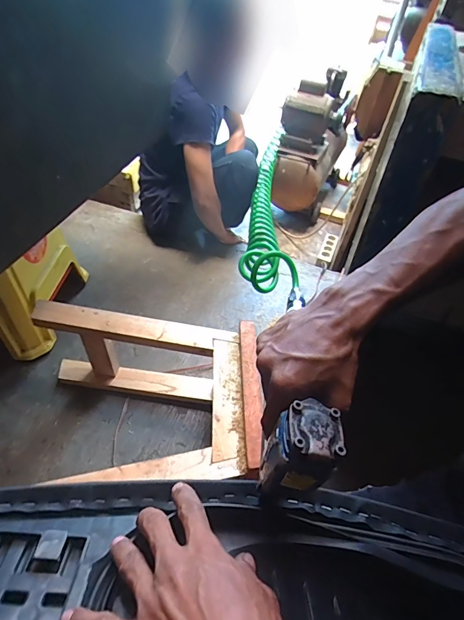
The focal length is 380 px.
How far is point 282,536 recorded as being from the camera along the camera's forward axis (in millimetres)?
345

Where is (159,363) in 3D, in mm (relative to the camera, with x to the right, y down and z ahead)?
(-196, 144, 1021)

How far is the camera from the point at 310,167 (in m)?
1.479

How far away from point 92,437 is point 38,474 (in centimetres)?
12.4

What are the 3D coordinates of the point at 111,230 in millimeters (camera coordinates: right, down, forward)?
(-430, -283, 1346)

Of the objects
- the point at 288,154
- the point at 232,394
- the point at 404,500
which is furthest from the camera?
the point at 288,154

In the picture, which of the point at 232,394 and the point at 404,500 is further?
the point at 232,394

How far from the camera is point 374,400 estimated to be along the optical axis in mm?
571

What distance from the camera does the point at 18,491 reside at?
0.359m

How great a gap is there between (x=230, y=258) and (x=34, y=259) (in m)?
0.619

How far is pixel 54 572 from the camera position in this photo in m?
0.312

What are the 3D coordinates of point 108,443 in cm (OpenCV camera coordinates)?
(-27.8, 30.0, 84.8)

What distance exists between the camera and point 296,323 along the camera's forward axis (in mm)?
351

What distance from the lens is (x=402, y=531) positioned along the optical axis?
1.214 feet

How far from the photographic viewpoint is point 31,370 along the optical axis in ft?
3.177

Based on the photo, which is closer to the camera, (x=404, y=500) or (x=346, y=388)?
(x=346, y=388)

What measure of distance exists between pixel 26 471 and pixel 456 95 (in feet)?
3.157

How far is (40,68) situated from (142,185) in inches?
16.18

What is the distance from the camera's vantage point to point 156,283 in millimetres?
1184

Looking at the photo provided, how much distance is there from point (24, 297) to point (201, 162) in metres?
0.584

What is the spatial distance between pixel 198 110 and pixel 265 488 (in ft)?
3.326

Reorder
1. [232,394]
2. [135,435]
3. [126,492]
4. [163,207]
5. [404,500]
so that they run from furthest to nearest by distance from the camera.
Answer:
[163,207], [135,435], [232,394], [404,500], [126,492]

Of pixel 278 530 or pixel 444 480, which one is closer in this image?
pixel 278 530
